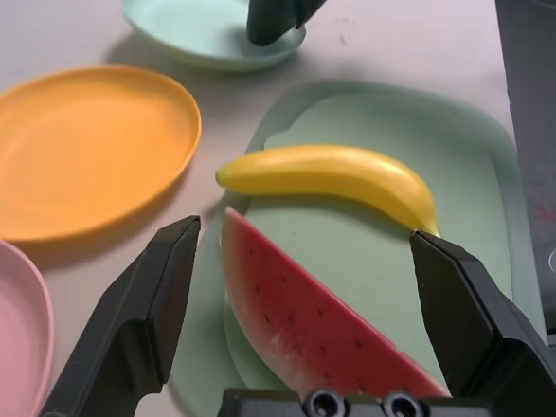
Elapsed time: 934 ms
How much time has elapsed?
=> 934 ms
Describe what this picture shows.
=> A dark gripper is held over a green tray with a toy-like banana and watermelon slice, with orange, pink and pale green dishes nearby on a light table.
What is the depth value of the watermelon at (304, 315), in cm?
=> It's 15.9 cm away.
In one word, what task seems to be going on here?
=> Grasping
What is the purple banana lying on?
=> The banana is yellow; it's on a green tray.
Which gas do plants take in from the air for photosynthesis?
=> Carbon dioxide
